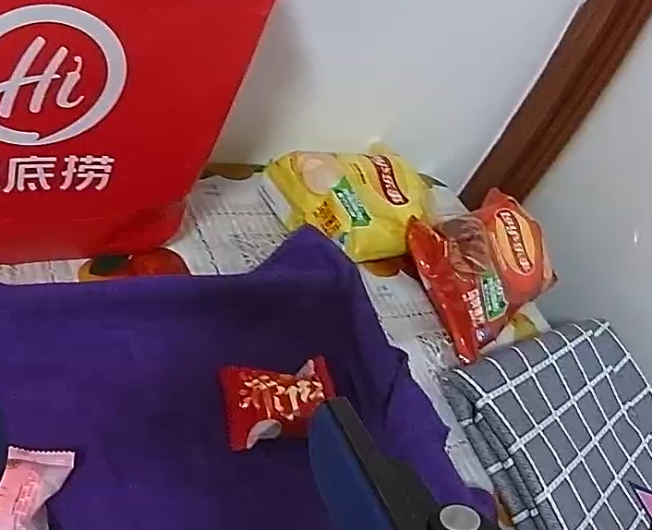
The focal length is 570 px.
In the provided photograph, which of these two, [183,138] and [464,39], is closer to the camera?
[183,138]

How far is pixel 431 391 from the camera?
429 mm

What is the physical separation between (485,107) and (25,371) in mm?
569

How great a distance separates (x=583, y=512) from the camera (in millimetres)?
378

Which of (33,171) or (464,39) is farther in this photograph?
(464,39)

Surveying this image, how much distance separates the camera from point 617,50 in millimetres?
579

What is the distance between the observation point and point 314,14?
16.91 inches

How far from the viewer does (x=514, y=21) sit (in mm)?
547

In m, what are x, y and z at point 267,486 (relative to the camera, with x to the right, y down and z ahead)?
(-0.029, 0.127, 0.310)

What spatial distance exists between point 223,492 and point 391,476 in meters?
0.232

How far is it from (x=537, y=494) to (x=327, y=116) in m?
0.375

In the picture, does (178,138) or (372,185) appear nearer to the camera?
(178,138)

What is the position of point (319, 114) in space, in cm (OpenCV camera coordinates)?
(-0.3, -14.1, 52.3)

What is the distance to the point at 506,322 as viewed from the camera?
499 millimetres

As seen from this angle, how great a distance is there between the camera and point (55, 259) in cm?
34.6

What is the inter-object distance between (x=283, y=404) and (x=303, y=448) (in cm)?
3.4

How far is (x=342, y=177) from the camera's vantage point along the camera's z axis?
467 millimetres
